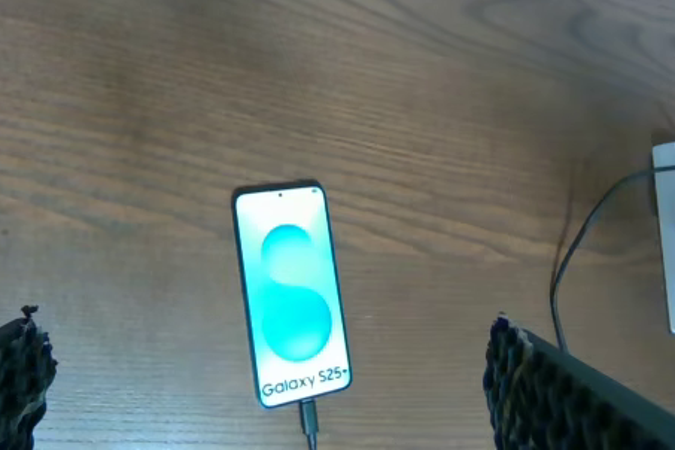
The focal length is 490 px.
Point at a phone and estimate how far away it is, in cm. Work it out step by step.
Position in the image: (280, 212)
Opposite edges: (276, 184), (306, 398)
Apparent span = sqrt((306 - 276)^2 + (398 - 184)^2) = 216 px
Actual span ≈ 16.1 cm
Depth = focal length * actual span / apparent span = 490 * 16.1 / 216 = 36.5 cm
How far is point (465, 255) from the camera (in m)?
0.430
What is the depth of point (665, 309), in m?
0.504
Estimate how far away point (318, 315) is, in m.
0.366
